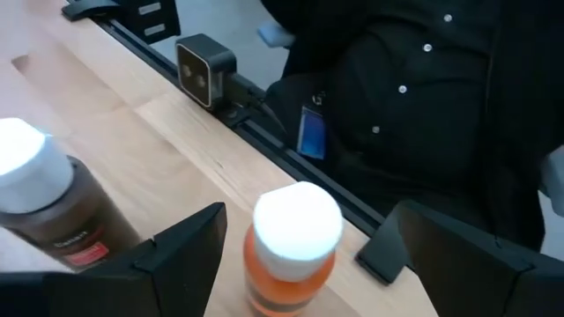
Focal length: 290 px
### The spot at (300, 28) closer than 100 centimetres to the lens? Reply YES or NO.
YES

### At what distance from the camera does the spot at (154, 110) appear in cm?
24.7 centimetres

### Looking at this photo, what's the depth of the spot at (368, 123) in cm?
50.2 centimetres

